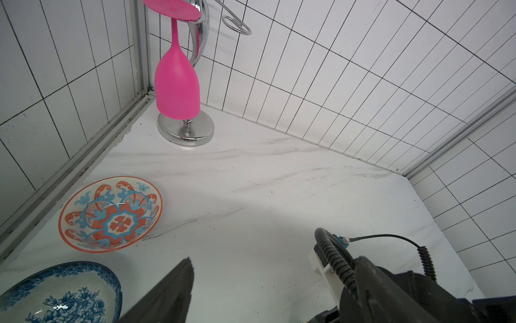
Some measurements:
how far ahead along the gripper direction is the blue-and-white dish at pixel (72, 293)
Answer:
The blue-and-white dish at pixel (72, 293) lies ahead of the gripper tips, along the gripper axis, by 7.7 centimeters.
In this image, how far are the gripper's fingertips from the orange-patterned bowl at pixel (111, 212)?
Answer:
Straight-line range from the fingertips to the orange-patterned bowl: 34.5 centimeters.
Identify whether the blue-and-white dish at pixel (72, 293) is left or right of the gripper in the image.
Answer:
Horizontally, the blue-and-white dish at pixel (72, 293) is offset from the gripper to the left.
how much up/down does the arm need to go, in the end effector's frame, to face the blue-and-white dish at pixel (72, 293) straight on
Answer:
To line the gripper up with the blue-and-white dish at pixel (72, 293) in its own frame, it must move 15.9 centimeters down.
